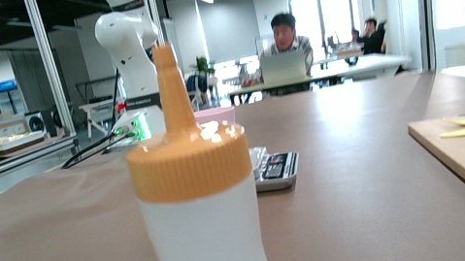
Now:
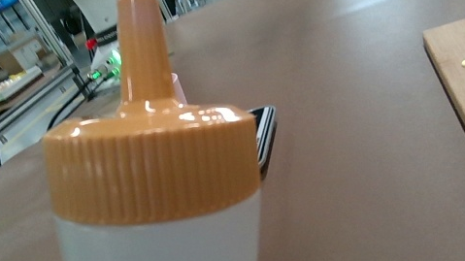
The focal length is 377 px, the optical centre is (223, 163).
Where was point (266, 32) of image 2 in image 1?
[274, 123]
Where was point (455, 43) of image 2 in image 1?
[433, 128]
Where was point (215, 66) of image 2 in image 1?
hidden
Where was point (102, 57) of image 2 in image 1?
[127, 119]
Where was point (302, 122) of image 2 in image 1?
[320, 164]
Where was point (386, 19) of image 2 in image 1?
[376, 121]
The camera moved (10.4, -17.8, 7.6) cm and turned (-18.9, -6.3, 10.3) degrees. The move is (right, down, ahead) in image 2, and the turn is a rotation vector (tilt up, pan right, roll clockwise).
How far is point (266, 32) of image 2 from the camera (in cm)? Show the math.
Match in image 1: (274, 123)
Lens distortion: small
Corrected for the turn = (274, 123) rotated by (18.9, 6.3, -10.3) degrees = (303, -28)
Shift in y = -28 - 32 = -60 px
Pixels from centre = -28 - 163 = -191 px
Depth = (focal length * move down - pixels from centre * move ahead) / shift = (377 * (-17.8) - (-191) * 7.6) / (-60) = (-6710.6 - (-1451.6)) / (-60) = -5259 / (-60) = 87.7 cm
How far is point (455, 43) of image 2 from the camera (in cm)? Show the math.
Match in image 1: (433, 128)
Lens distortion: small
Corrected for the turn = (433, 128) rotated by (18.9, 6.3, -10.3) degrees = (496, -65)
Shift in y = -65 - 43 = -108 px
Pixels from centre = -65 - 163 = -228 px
Depth = (focal length * move down - pixels from centre * move ahead) / shift = (377 * (-17.8) - (-228) * 7.6) / (-108) = (-6710.6 - (-1732.8)) / (-108) = -4977.8 / (-108) = 46.1 cm
